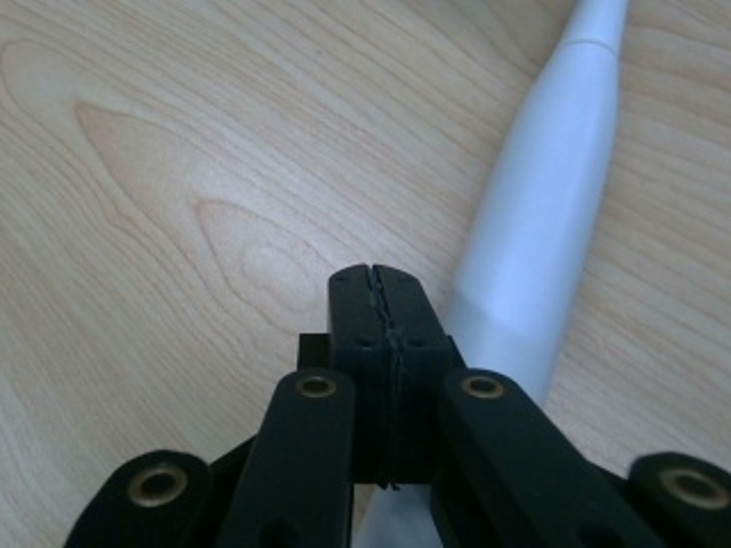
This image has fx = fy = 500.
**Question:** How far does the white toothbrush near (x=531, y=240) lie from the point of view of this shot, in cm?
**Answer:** about 11.5 centimeters

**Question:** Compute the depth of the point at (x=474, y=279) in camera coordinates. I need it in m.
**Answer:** about 0.096 meters

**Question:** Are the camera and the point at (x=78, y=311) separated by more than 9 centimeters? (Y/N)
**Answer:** Y

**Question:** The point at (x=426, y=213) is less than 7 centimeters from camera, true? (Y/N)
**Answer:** N

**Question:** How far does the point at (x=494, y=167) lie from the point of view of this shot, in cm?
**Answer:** about 13.2 centimeters

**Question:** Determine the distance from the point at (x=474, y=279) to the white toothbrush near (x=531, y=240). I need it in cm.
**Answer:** about 2.7 centimeters

